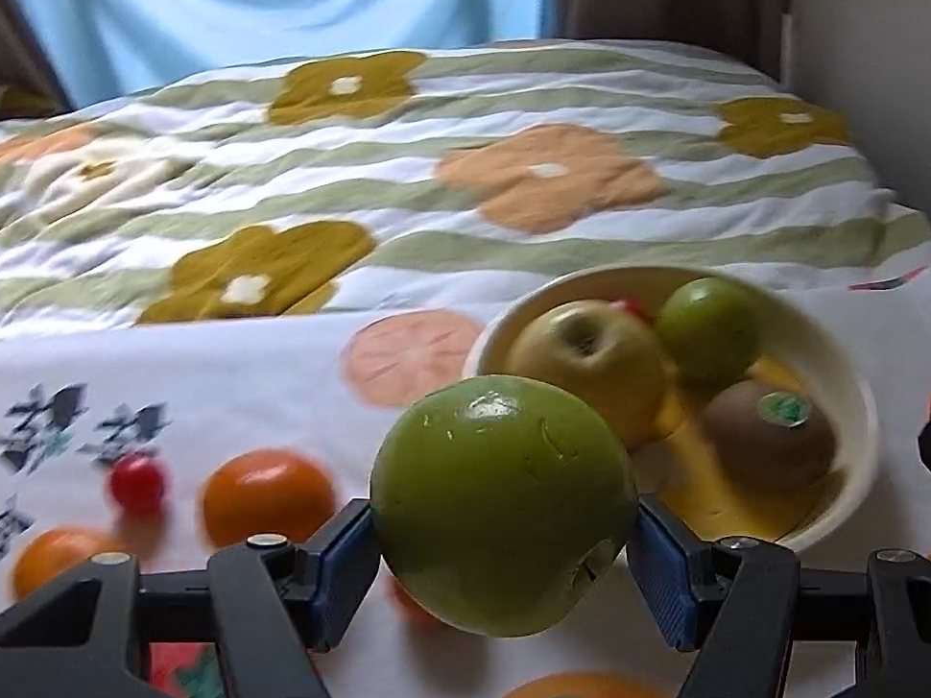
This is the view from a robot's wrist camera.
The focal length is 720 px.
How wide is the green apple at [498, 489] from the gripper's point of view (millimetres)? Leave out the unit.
47
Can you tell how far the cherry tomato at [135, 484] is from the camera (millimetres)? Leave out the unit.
304
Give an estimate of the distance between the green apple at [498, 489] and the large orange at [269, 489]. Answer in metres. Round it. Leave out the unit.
0.18
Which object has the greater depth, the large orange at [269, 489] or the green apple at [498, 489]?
large orange
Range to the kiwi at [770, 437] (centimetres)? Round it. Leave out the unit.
29
